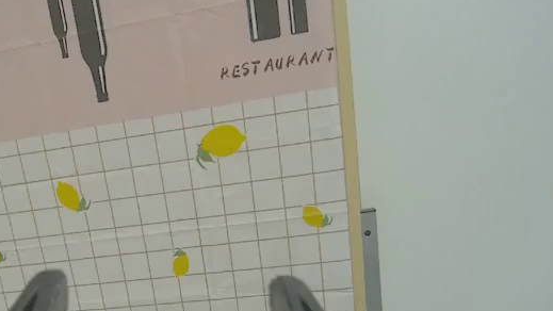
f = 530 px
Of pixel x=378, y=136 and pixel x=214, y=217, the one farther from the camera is pixel x=378, y=136.
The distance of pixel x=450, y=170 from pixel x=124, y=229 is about 61.8 cm.
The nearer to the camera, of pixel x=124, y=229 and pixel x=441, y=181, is pixel x=124, y=229.
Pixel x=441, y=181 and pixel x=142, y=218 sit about 57.0 cm from each other.
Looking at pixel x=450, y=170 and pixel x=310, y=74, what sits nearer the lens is pixel x=310, y=74.
